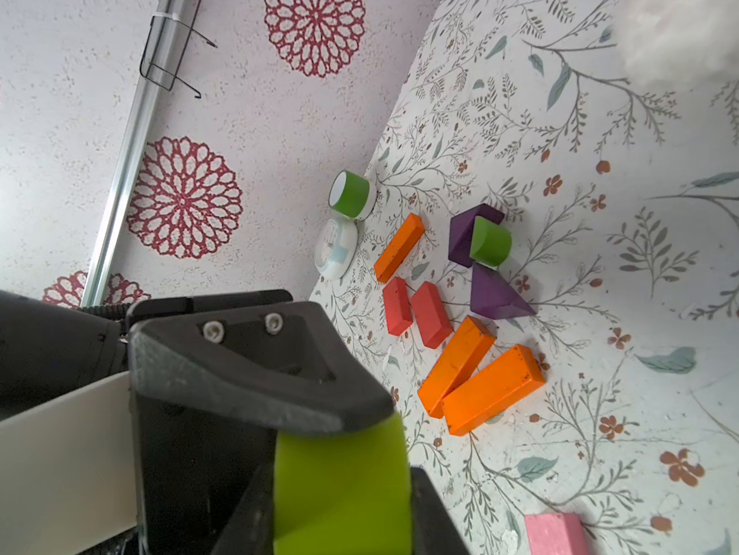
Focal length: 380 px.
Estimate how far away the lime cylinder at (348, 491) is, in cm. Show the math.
Physical size ≈ 3.0 cm
Edge pixels: (274, 495), (411, 489)
Size in the image = √((411 - 274)² + (495 - 489)²) = 137 px
Depth = focal length × physical size / size in the image = 380 × 3.0 / 137 = 8.3 cm
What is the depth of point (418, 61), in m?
0.602
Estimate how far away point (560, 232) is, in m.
0.293
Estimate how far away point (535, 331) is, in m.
0.287
